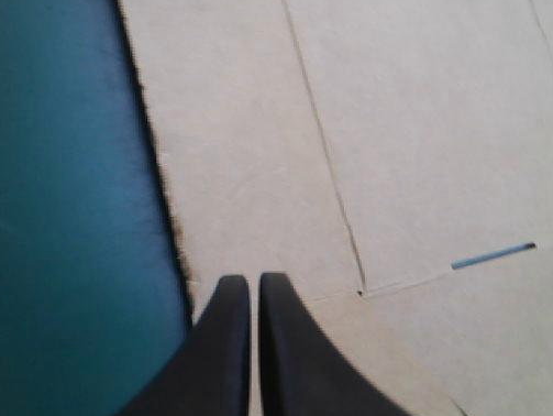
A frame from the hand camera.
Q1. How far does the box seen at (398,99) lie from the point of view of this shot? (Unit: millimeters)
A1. 337 mm

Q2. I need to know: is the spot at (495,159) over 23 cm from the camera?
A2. yes

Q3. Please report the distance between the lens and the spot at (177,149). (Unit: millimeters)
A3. 294 mm

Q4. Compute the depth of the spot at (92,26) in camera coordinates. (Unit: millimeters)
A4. 290 mm

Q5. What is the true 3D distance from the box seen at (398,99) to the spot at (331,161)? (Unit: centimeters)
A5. 6.1 cm

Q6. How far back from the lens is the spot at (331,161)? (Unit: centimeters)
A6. 32.0 cm

